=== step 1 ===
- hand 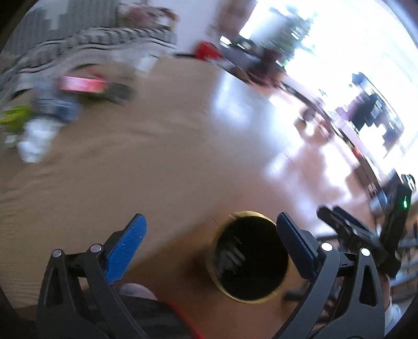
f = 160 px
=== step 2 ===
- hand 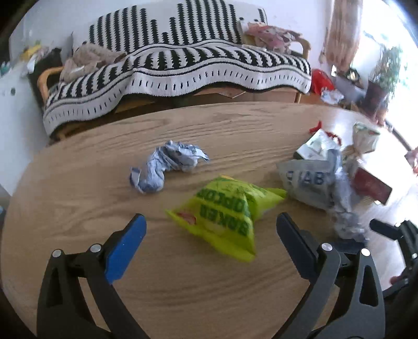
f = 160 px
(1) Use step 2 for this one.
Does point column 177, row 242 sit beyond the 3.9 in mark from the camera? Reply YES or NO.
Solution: YES
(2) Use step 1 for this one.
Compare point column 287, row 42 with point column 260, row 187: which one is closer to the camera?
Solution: point column 260, row 187
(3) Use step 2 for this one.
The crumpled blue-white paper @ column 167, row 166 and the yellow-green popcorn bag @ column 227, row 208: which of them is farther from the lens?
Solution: crumpled blue-white paper
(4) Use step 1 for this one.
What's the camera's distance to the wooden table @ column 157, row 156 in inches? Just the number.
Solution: 8
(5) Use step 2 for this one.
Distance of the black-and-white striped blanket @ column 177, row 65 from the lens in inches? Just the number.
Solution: 24
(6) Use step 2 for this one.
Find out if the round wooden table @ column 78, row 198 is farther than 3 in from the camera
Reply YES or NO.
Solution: YES
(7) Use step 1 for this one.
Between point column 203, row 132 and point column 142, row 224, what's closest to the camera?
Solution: point column 142, row 224
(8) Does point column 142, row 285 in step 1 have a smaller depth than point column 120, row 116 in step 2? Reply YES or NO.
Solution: YES
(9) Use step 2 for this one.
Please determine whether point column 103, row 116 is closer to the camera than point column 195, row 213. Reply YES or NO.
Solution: NO
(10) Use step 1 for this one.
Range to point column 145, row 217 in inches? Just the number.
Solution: 6
